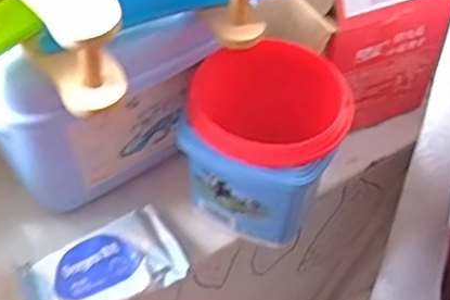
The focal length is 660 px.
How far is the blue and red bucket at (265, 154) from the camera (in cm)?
58.6
